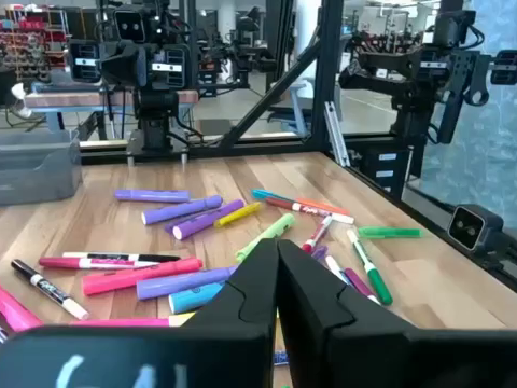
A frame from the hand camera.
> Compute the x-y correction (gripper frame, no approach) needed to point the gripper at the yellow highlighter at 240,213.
2.4 centimeters to the left, then 13.6 centimeters down.
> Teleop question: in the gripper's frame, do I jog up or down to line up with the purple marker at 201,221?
Down.
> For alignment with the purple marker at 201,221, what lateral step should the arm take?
7.4 centimeters to the left.
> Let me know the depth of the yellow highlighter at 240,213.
49.8 centimeters.
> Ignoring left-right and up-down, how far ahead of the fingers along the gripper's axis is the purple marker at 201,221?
33.0 centimeters.
